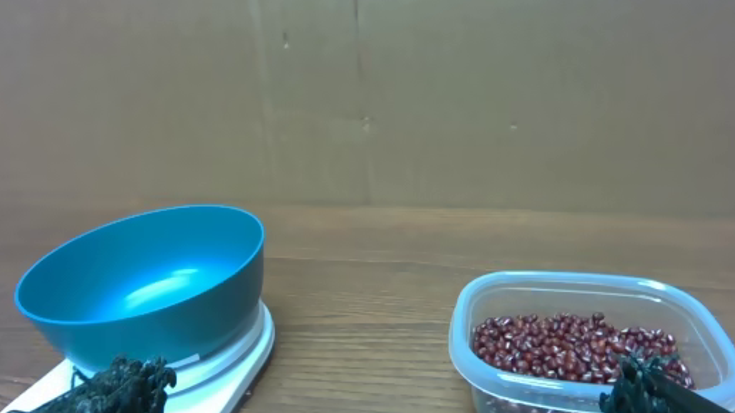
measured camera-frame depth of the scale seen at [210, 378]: 32.7 centimeters
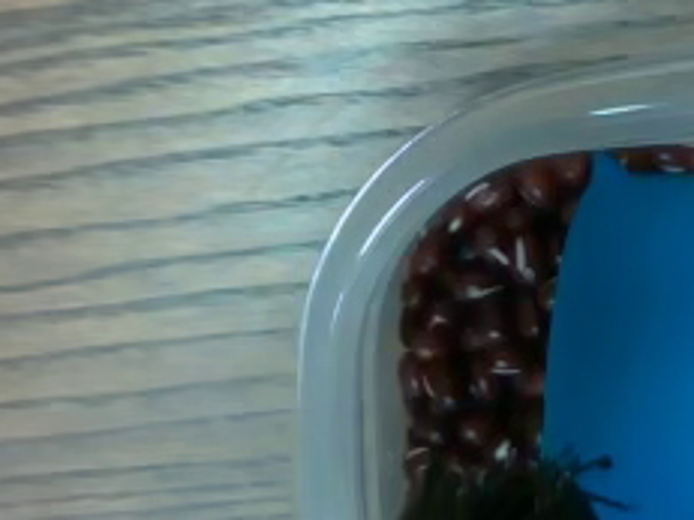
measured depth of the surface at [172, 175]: 20.9 centimeters
